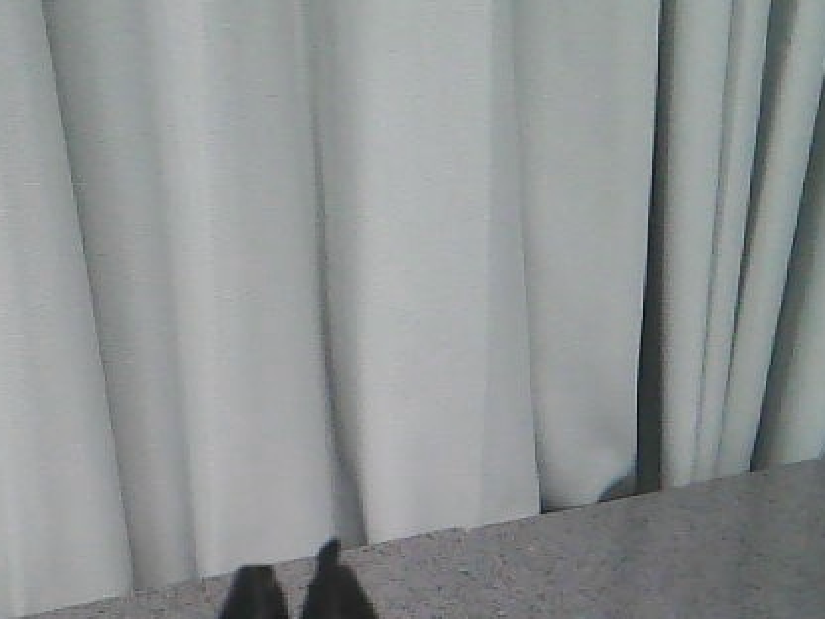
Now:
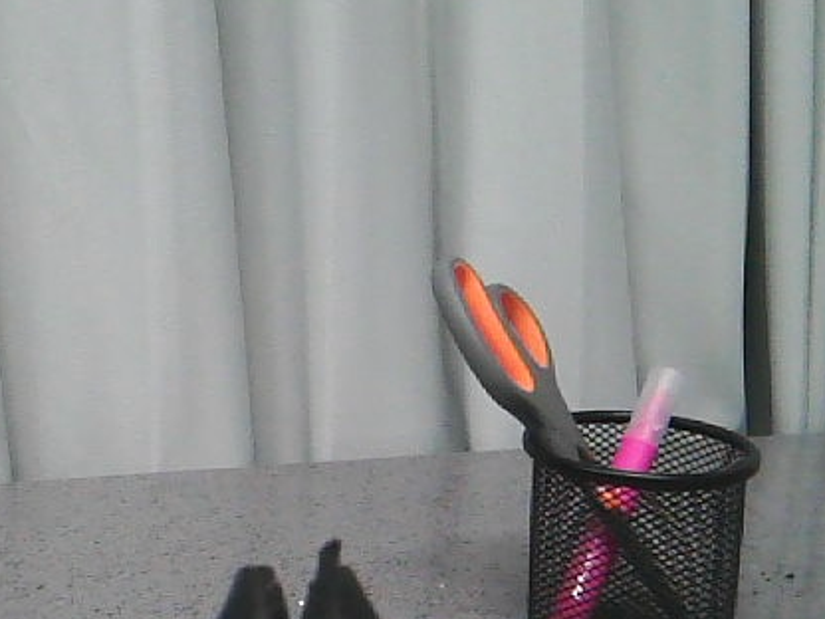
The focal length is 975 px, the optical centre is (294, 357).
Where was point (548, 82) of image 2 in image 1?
[450, 156]
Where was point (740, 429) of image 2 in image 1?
[632, 470]
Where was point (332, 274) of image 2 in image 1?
[213, 382]
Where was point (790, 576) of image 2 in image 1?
out of view
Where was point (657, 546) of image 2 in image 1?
out of view
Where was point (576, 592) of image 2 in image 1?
out of view
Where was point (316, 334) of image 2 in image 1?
[198, 443]
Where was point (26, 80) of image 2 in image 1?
out of view
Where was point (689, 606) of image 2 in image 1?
out of view
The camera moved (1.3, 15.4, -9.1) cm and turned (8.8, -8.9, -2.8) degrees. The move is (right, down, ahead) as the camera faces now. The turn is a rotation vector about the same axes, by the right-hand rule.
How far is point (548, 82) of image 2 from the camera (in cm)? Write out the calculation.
Same point in image 1: (450, 156)
Lens distortion: small
Corrected for the turn = (450, 156) rotated by (-8.8, 8.9, 2.8) degrees = (612, 316)
Parallax in y = 316 − 82 = 234 px
Pixels from centre = 316 − 357 = -41 px
Depth = (focal length × move down − pixels from centre × move ahead) ÷ parallax = (975 × 15.4 − (-41) × (-9.1)) ÷ 234 = (15015 − 373.1) ÷ 234 = 14641.9 ÷ 234 = 62.6 cm
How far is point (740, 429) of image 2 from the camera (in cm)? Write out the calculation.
Same point in image 1: (632, 470)
Lens distortion: small
Corrected for the turn = (632, 470) rotated by (-8.8, 8.9, 2.8) degrees = (817, 662)
Parallax in y = 662 − 429 = 233 px
Pixels from centre = 662 − 357 = 305 px
Depth = (focal length × move down − pixels from centre × move ahead) ÷ parallax = (975 × 15.4 − 305 × (-9.1)) ÷ 233 = (15015 − (-2775.5)) ÷ 233 = 17790.5 ÷ 233 = 76.4 cm
